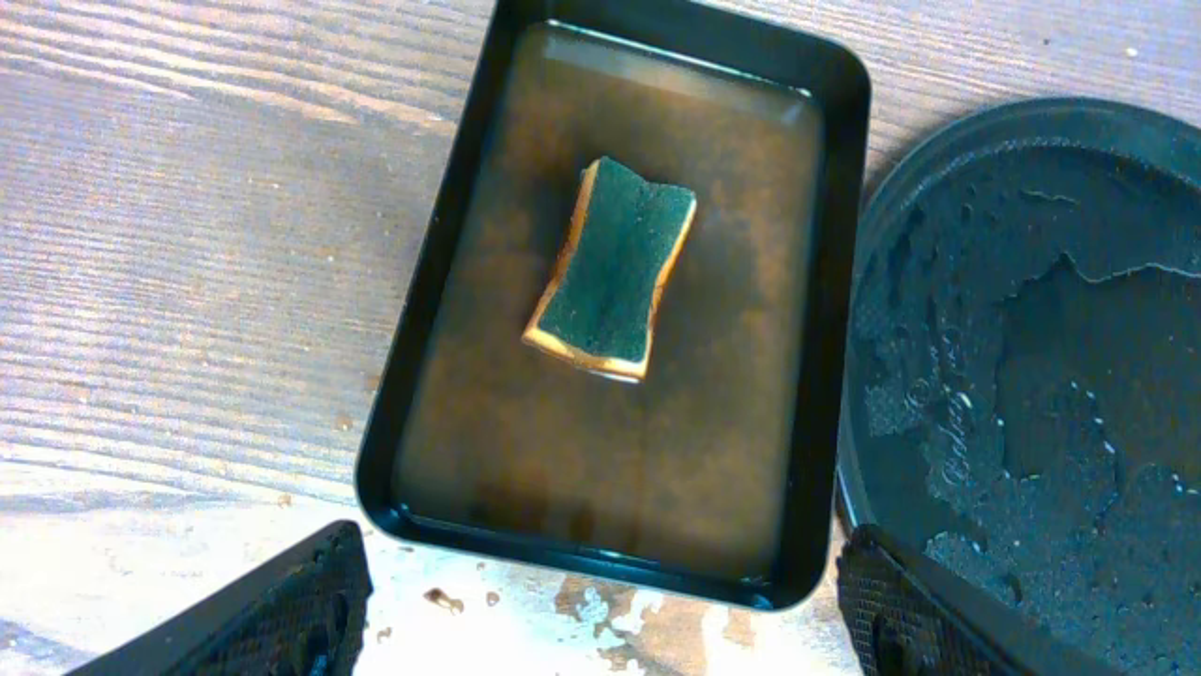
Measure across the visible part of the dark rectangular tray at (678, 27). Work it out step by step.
Physical size: about 19.0 cm
Edge pixels: (423, 246), (845, 328)
Apparent size = sqrt((845 - 423)^2 + (328 - 246)^2) = 430 px
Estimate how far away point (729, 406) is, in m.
0.29
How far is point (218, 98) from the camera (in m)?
0.29
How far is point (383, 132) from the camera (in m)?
0.30
